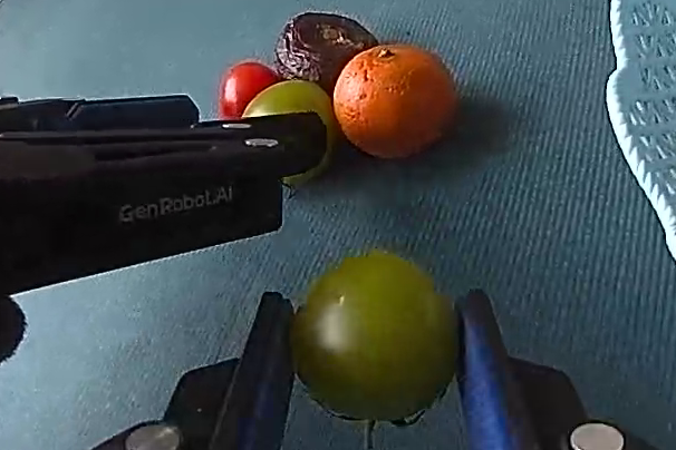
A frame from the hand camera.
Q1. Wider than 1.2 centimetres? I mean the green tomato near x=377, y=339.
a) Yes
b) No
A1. a

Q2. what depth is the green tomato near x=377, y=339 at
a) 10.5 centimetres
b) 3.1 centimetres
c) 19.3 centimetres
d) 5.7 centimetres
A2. a

